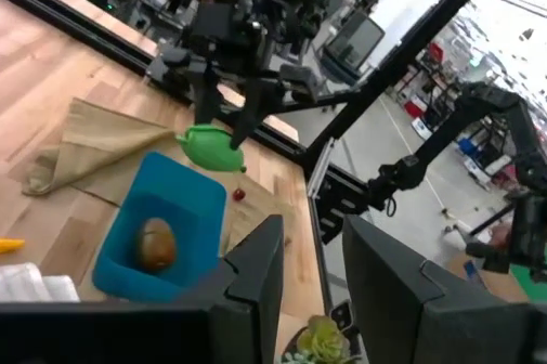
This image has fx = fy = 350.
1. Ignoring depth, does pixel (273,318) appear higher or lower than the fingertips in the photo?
Lower
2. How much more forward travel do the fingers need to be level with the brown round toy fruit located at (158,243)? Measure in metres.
0.260
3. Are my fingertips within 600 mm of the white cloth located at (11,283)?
Yep
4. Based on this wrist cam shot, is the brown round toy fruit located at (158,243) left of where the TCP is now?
Yep
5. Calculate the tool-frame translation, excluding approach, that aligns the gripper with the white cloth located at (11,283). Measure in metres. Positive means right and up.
-0.250, -0.138
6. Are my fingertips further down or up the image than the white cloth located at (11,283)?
Up
